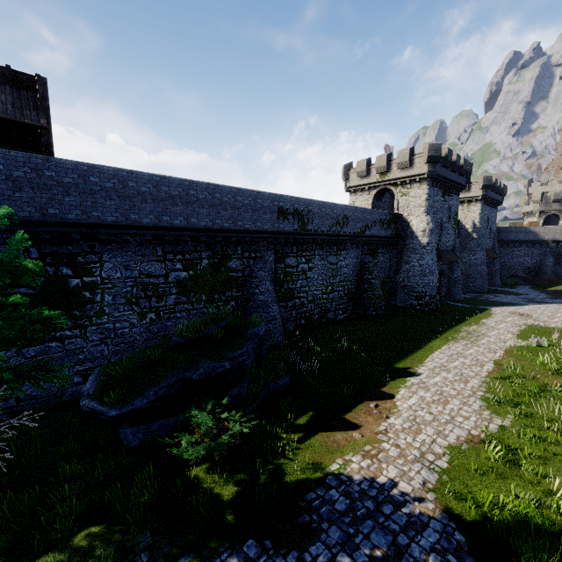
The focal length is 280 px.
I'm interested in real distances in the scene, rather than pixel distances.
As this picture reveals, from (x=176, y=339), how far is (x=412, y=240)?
89.3ft

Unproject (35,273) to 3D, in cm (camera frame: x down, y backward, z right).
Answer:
(-17, -649, -567)

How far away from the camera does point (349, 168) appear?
35.4 m

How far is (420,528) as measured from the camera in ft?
21.6

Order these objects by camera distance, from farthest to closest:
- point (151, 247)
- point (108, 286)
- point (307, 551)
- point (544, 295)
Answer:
point (544, 295)
point (151, 247)
point (108, 286)
point (307, 551)

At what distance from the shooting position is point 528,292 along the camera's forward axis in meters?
41.5

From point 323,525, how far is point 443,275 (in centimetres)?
3438

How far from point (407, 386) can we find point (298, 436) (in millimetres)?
6258

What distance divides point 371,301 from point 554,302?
24222mm

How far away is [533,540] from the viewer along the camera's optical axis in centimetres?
630

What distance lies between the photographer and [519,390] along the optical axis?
12.6m

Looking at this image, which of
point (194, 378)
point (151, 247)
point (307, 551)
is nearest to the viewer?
point (307, 551)

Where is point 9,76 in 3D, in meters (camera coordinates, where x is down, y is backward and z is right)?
(-8.55, -11.77, -11.39)

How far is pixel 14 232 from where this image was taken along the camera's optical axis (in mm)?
10875

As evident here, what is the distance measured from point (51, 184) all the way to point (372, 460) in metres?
15.6

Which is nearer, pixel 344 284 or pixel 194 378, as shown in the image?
pixel 194 378

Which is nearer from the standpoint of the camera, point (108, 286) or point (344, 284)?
point (108, 286)

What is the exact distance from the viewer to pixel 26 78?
479 inches

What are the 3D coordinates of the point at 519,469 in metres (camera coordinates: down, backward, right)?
(5.60, -8.36, 7.09)

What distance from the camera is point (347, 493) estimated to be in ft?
24.6

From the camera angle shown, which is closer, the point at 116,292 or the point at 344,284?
the point at 116,292

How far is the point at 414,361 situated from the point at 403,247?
18.4 m

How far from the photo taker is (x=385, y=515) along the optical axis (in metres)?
6.90
